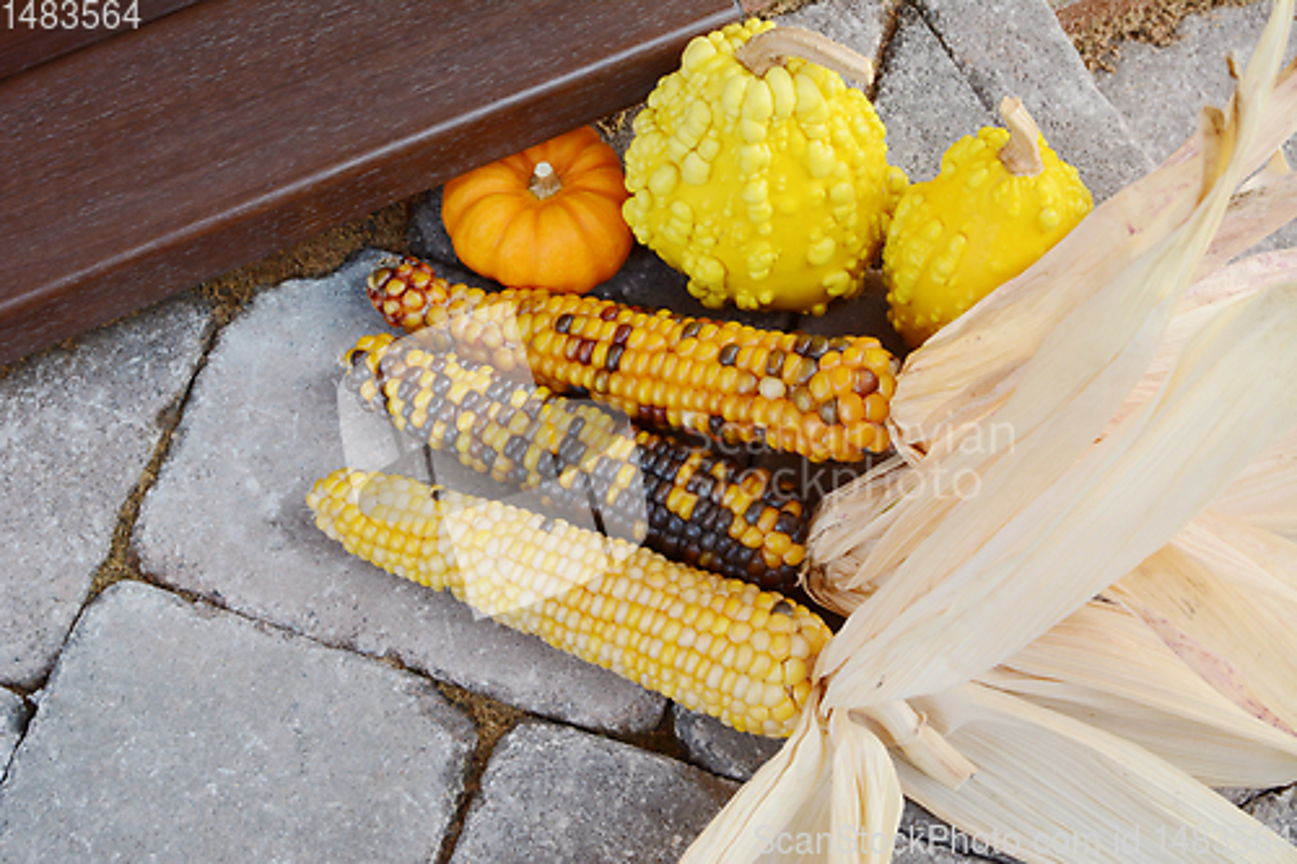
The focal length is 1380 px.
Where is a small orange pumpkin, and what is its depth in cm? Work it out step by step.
Position in the image: (543, 216)
Edge pixels: (447, 232), (623, 201)
Apparent span = √((623 − 447)² + (232 − 201)²) = 179 px
Physical span ≈ 6.4 cm
Distance from the camera = focal length × physical span / apparent span = 1380 × 6.4 / 179 = 49.3 cm
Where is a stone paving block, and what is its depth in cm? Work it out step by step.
Position in the image: (276, 538)
Edge pixels: (198, 382), (618, 730)
Apparent span = √((618 − 198)² + (730 − 382)²) = 545 px
Physical span ≈ 19.5 cm
Distance from the camera = focal length × physical span / apparent span = 1380 × 19.5 / 545 = 49.4 cm
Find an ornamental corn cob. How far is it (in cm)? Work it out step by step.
Position in the image: (662, 361)
Edge pixels: (367, 289), (885, 413)
Apparent span = √((885 − 367)² + (413 − 289)²) = 533 px
Physical span ≈ 17.1 cm
Distance from the camera = focal length × physical span / apparent span = 1380 × 17.1 / 533 = 44.3 cm
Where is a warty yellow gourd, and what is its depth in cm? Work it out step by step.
Position in the image: (761, 169)
Edge pixels: (732, 24), (795, 310)
Apparent span = √((795 − 732)² + (310 − 24)²) = 293 px
Physical span ≈ 9.4 cm
Distance from the camera = focal length × physical span / apparent span = 1380 × 9.4 / 293 = 44.3 cm
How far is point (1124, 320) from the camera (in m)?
0.343
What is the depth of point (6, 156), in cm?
47.5
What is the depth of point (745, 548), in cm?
44.1
